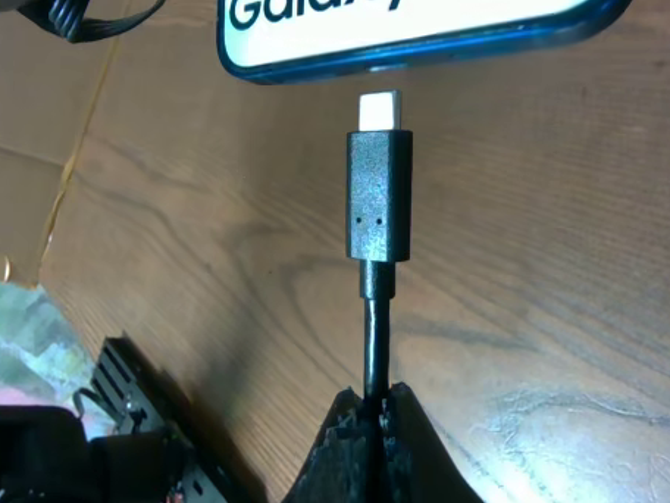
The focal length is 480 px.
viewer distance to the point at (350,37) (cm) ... 8.1
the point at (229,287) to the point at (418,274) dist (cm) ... 20.8
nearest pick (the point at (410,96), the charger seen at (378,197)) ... charger seen at (378,197)
